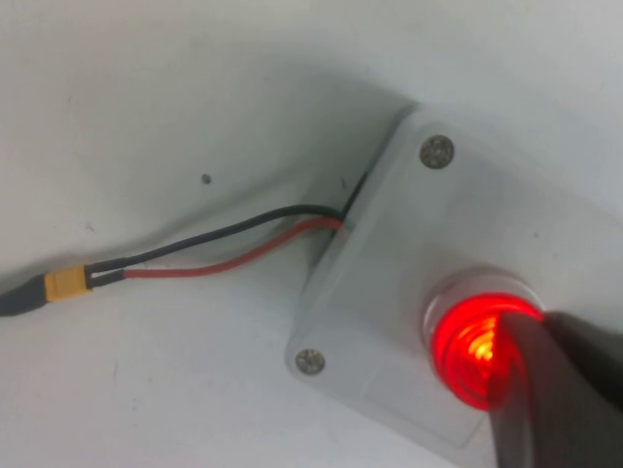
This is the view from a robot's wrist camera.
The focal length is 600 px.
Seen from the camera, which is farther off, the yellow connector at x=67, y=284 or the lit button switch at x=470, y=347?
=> the yellow connector
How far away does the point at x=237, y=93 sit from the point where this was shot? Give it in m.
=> approx. 0.198 metres
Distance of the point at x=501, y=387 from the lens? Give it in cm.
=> approx. 10.6 centimetres
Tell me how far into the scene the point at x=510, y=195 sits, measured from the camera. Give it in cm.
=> approx. 13.3 centimetres
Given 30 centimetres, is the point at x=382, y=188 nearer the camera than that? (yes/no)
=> yes
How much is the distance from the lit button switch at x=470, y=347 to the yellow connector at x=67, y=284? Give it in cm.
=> approx. 14.6 centimetres
